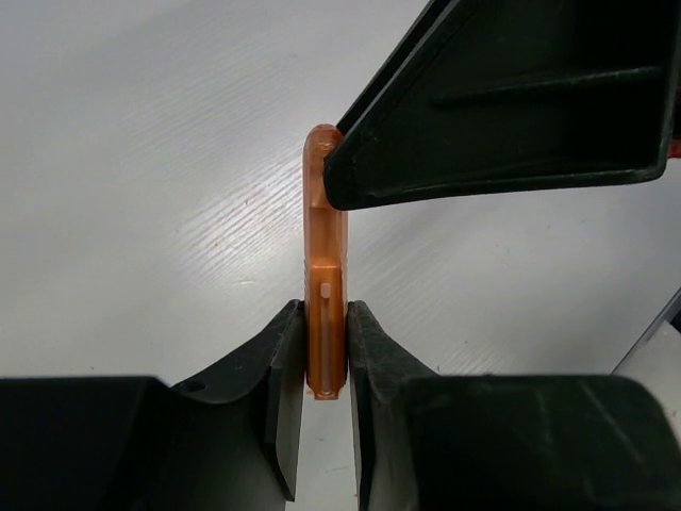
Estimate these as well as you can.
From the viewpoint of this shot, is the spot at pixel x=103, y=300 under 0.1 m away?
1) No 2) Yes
1)
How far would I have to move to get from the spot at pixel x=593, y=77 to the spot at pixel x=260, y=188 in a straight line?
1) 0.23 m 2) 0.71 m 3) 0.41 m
1)
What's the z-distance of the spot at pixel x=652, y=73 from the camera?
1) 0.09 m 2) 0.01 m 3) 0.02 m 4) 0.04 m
1)
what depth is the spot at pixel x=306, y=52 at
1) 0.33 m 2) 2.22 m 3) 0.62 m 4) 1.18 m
1)
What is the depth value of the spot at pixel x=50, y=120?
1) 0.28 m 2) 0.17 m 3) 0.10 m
1)
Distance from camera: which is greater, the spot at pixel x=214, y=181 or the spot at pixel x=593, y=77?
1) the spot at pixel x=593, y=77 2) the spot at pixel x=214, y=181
2)
